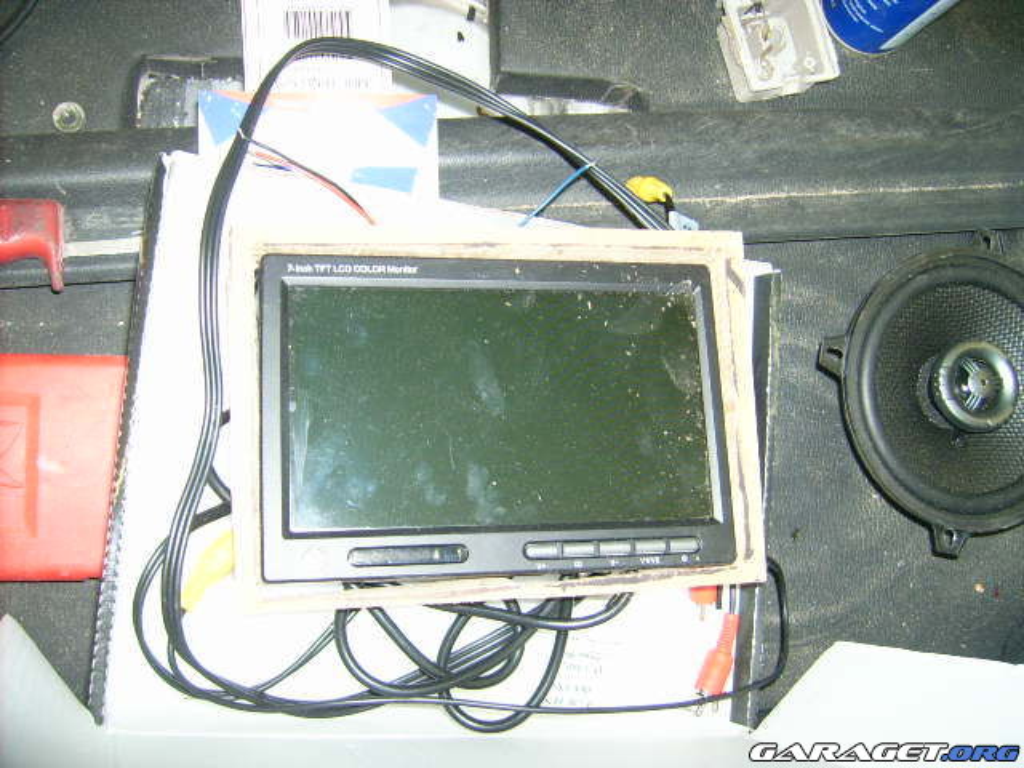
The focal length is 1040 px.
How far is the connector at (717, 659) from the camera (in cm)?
40.0
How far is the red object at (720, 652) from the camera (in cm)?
40.0
